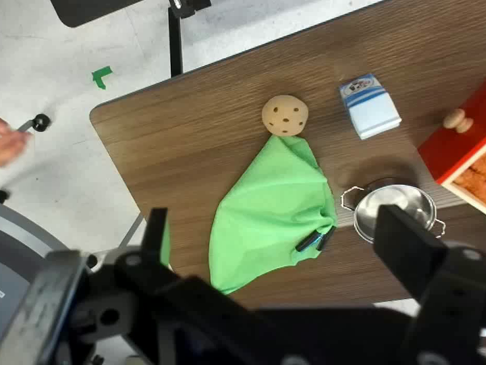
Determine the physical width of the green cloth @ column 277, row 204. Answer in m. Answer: 0.190 meters
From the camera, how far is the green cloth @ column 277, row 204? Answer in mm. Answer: 556 millimeters
